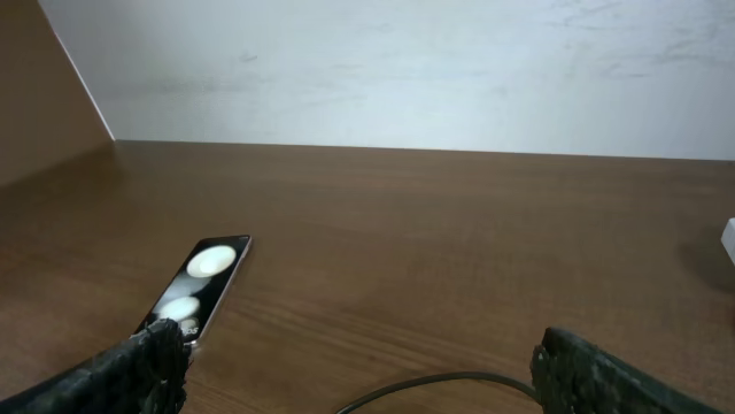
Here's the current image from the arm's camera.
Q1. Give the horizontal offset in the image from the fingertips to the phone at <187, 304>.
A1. My estimate is 18.0 centimeters left.

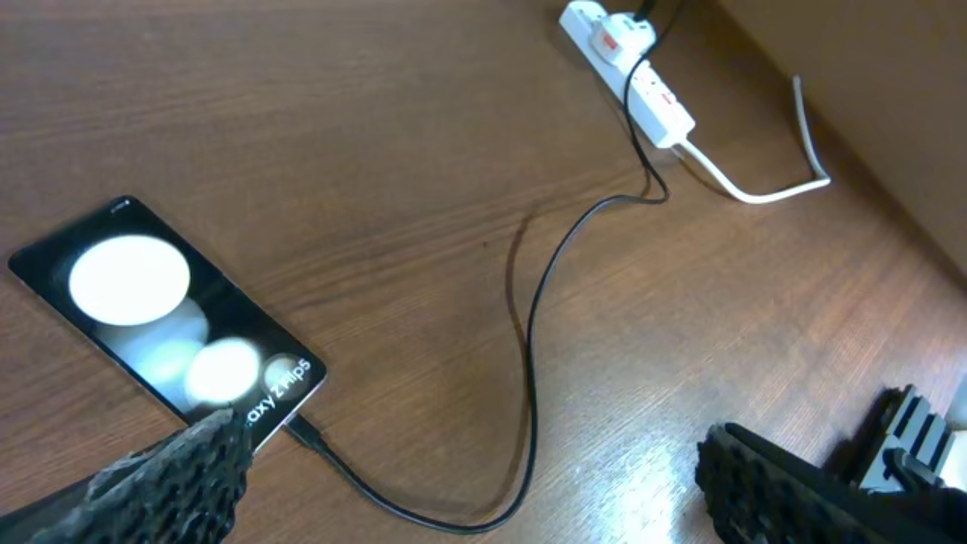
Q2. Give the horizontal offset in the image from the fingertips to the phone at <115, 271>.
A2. My estimate is 20.6 centimeters left.

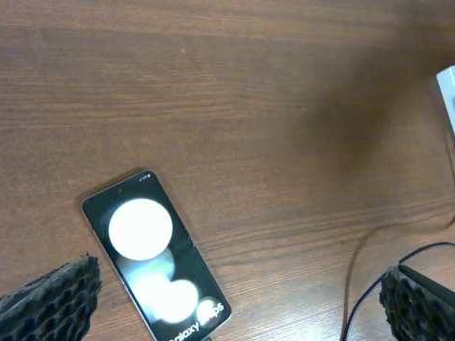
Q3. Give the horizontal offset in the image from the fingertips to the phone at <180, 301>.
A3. My estimate is 6.1 centimeters left.

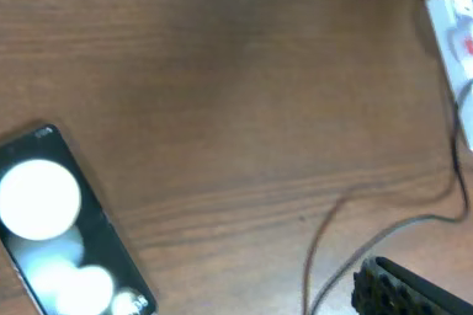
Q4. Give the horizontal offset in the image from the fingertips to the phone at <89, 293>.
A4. My estimate is 6.3 centimeters left.

